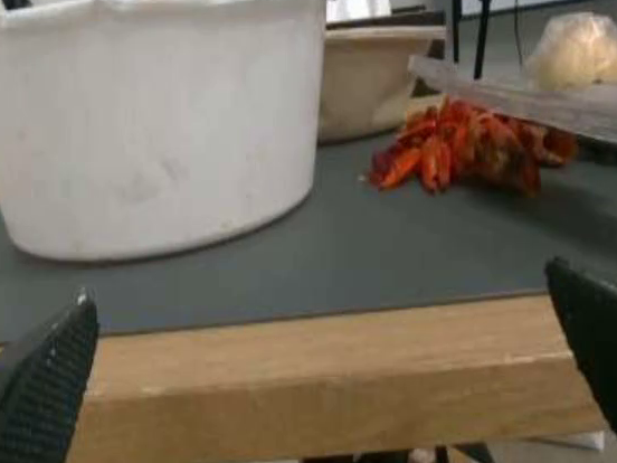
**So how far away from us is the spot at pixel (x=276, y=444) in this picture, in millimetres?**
Somewhere near 160 millimetres.

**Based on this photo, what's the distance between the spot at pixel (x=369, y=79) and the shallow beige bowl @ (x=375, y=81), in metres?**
Best guess: 0.006 metres.

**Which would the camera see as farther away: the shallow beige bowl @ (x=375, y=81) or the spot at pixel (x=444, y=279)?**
I'd go with the shallow beige bowl @ (x=375, y=81).

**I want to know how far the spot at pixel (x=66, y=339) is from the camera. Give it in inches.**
3.9 inches, roughly.

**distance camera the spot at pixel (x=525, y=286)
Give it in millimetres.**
Maybe 195 millimetres.

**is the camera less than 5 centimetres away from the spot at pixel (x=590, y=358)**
no

